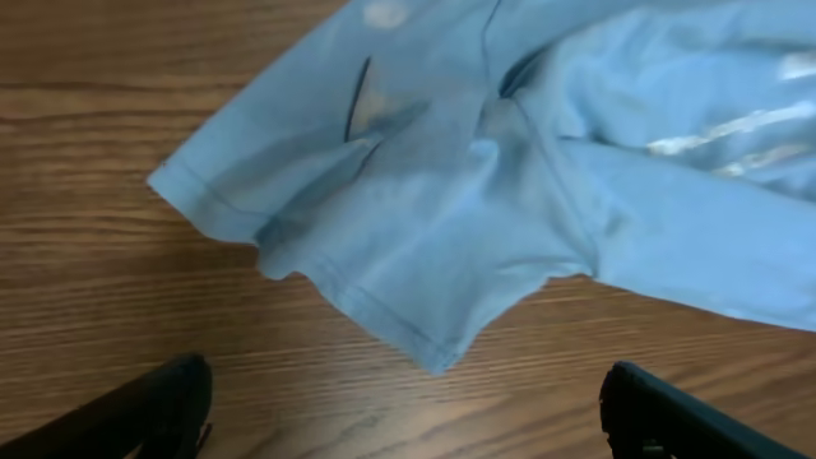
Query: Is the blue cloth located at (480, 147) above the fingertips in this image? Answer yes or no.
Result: Yes.
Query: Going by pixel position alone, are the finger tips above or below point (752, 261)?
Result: Below.
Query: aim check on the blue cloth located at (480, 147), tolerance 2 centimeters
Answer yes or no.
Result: No.
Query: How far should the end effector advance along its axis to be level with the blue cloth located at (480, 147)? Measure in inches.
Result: 4.4 inches.
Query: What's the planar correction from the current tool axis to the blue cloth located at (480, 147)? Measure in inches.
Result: Right by 1.3 inches and up by 1.0 inches.
